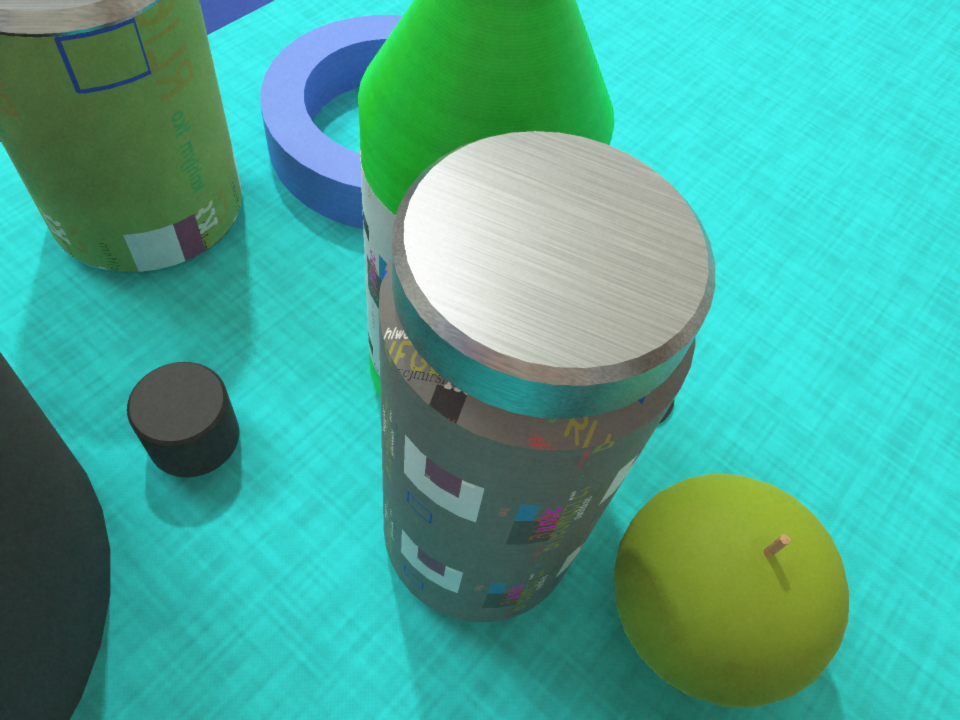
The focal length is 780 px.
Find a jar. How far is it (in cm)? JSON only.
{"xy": [526, 358], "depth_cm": 12.1}
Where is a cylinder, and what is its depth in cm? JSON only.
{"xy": [184, 419], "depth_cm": 24.0}
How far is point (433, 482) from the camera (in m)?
0.162
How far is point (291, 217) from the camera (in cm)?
32.1
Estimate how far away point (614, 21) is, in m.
0.415
